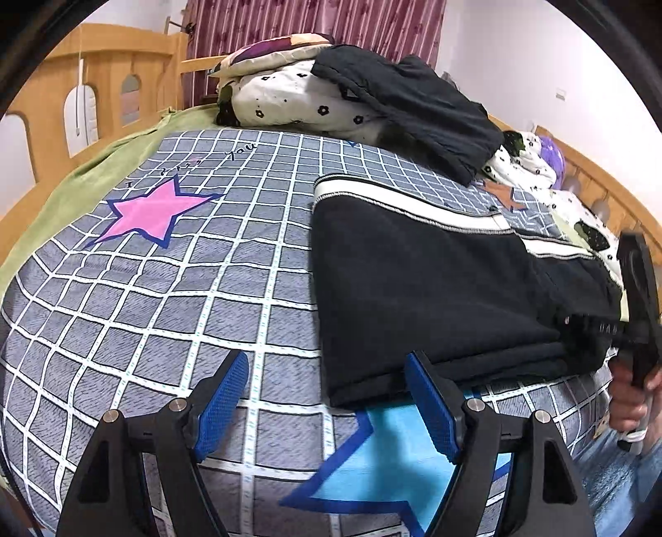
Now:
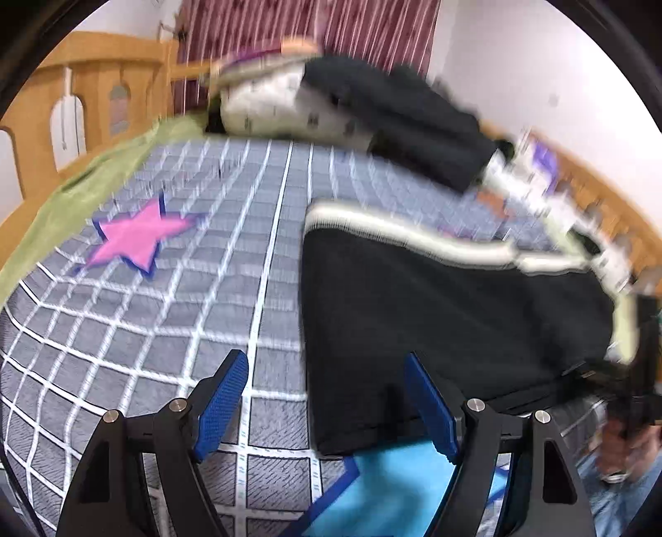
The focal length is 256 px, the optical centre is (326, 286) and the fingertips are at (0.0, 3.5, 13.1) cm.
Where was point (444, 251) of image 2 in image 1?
[447, 218]
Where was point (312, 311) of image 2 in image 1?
[323, 274]
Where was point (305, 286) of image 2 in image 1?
[317, 252]
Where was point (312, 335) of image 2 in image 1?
[323, 296]
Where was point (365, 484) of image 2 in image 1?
[379, 442]
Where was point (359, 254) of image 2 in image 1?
[369, 220]
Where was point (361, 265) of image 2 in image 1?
[371, 230]
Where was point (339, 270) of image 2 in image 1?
[351, 233]
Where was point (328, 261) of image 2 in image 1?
[338, 228]
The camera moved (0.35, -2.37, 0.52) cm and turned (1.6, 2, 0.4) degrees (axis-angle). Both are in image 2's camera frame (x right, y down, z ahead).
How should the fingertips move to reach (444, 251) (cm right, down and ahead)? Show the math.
Same point in image 1: (447, 218)
Lens distortion: too large to triangulate
Depth ≈ 27.1 cm
Right of the camera ≈ 13.6 cm
Down from the camera ≈ -4.1 cm
Offset = (right, down, depth) - fingertips = (13.6, -4.1, 27.1) - (0.0, 3.5, 13.1) = (13.6, -7.6, 14.0) cm
Would closing now pinch that exact spot? no
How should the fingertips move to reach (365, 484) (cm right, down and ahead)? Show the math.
Same point in image 1: (379, 442)
Lens distortion: too large to triangulate
Depth ≈ 11.4 cm
Right of the camera ≈ 2.3 cm
Down from the camera ≈ 11.4 cm
Offset = (right, down, depth) - fingertips = (2.3, 11.4, 11.4) - (0.0, 3.5, 13.1) = (2.3, 7.9, -1.7) cm
Would closing now pinch that exact spot? no
